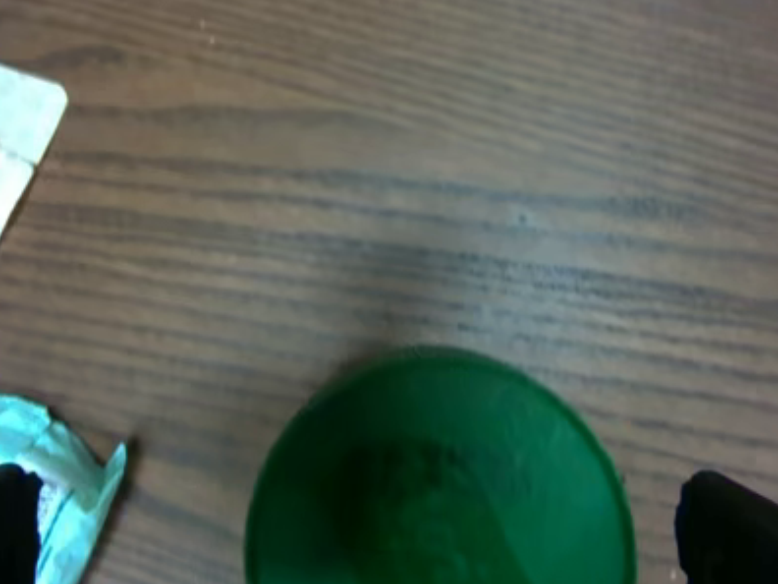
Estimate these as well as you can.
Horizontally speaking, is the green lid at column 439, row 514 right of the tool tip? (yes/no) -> yes
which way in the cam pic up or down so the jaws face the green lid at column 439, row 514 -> down
